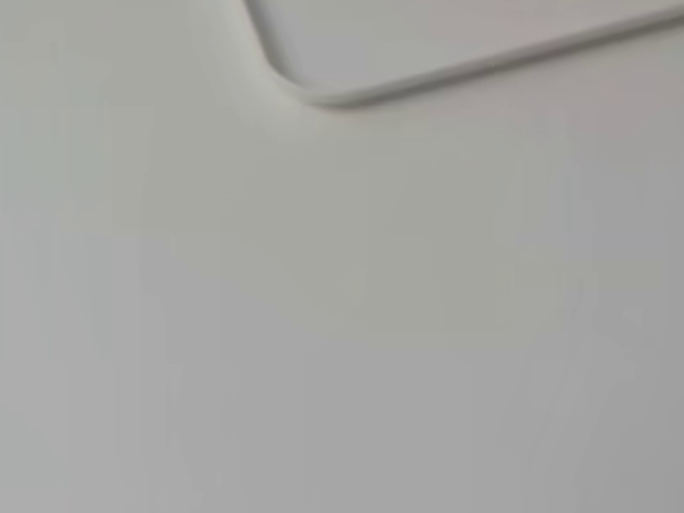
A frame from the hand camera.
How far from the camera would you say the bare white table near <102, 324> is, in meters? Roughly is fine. The camera is 0.49m from the bare white table near <102, 324>.
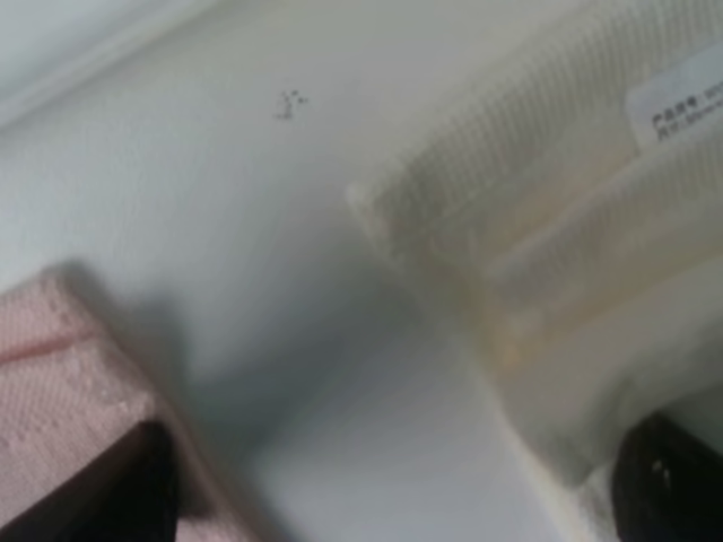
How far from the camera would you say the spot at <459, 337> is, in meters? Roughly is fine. The camera is 0.11m from the spot at <459, 337>.
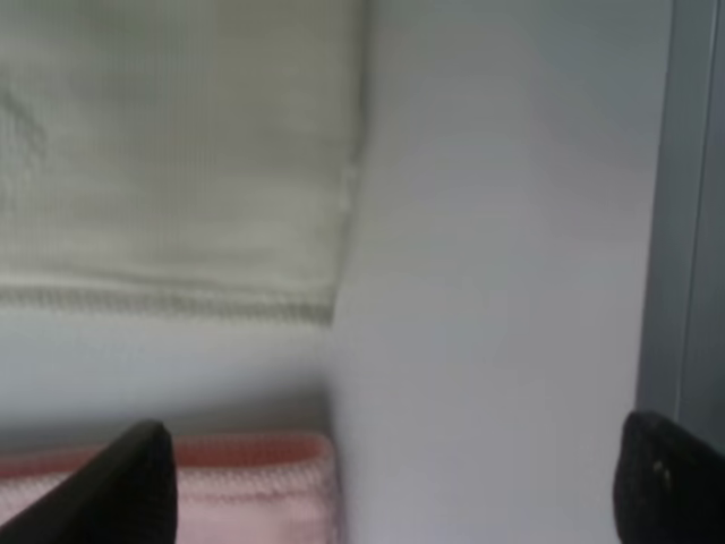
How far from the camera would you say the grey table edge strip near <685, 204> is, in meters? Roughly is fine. The camera is 0.16m from the grey table edge strip near <685, 204>.
